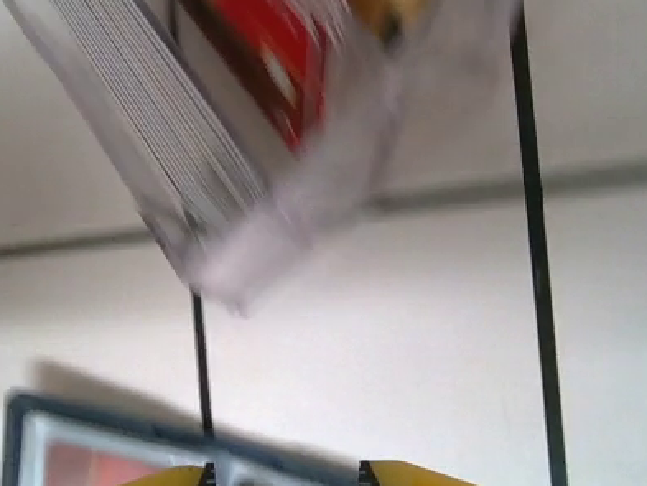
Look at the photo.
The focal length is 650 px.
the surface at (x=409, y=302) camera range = 17.5cm
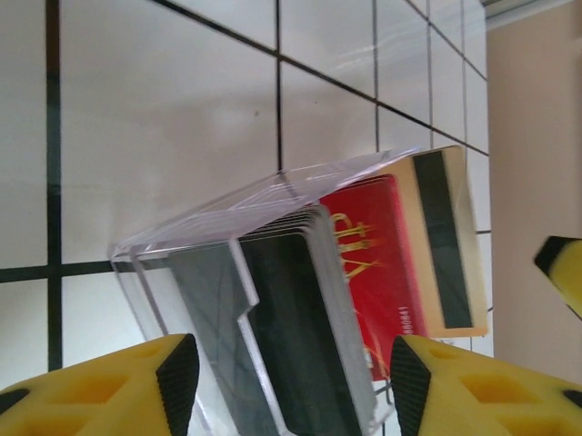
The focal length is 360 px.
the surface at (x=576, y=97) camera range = 46.1cm
